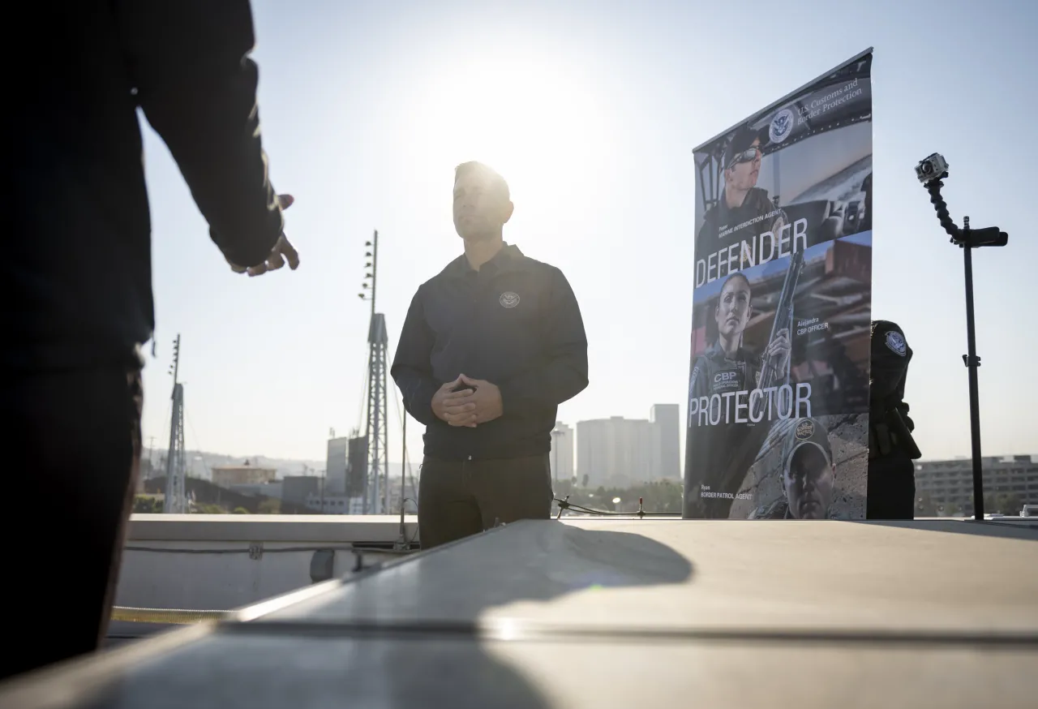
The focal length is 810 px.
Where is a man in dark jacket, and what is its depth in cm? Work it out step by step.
Position in the image: (488, 371)
Endpoints: (475, 533), (497, 174)
Apparent size = √((497 − 475)² + (533 − 174)²) = 360 px
Physical size ≈ 99.5 cm
Depth = focal length × physical size / apparent size = 810 × 99.5 / 360 = 223.9 cm
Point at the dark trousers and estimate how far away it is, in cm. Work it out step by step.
Position in the image: (480, 496)
Endpoints: (418, 509), (551, 479)
Apparent size = √((551 − 418)² + (509 − 479)²) = 136 px
Physical size ≈ 36.1 cm
Depth = focal length × physical size / apparent size = 810 × 36.1 / 136 = 215.0 cm
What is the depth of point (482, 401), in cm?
210.3
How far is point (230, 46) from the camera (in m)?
1.23
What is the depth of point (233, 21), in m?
1.23
